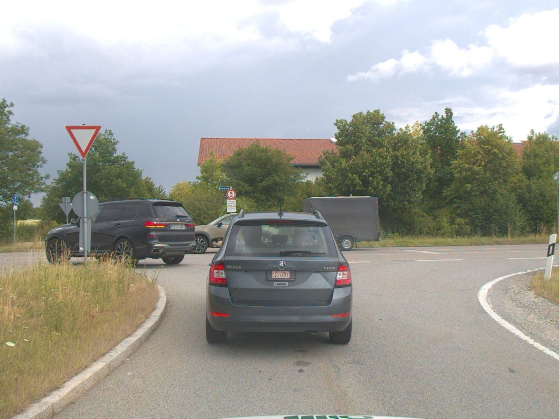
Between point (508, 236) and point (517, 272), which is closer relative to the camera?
point (517, 272)

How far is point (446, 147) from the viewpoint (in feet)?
143

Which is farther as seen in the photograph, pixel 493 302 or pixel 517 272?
pixel 517 272

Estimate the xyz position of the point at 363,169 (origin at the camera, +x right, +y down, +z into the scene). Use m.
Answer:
(5.34, -2.41, 35.58)

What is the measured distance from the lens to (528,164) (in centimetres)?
4198

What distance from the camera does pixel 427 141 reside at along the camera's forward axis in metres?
45.0

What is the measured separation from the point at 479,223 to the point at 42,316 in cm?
3377

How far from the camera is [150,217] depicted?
49.6 ft

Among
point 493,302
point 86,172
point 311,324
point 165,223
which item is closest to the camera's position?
point 311,324

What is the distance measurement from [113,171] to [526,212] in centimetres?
3291

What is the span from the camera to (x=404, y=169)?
117ft

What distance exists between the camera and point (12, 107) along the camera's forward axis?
3552cm

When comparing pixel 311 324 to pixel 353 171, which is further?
pixel 353 171

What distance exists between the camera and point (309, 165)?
52.4 meters

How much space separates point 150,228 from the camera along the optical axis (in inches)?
593

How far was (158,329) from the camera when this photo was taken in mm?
6981

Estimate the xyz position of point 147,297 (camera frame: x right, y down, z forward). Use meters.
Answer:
(-1.98, 1.25, 8.52)

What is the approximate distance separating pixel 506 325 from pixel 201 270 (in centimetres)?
889

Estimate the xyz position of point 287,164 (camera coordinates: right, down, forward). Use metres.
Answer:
(0.64, -3.29, 43.81)

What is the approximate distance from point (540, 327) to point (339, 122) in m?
31.1

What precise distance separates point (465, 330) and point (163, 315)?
3.91 m

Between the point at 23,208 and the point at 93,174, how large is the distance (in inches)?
590

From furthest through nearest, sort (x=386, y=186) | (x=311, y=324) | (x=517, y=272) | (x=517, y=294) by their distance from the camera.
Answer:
(x=386, y=186)
(x=517, y=272)
(x=517, y=294)
(x=311, y=324)
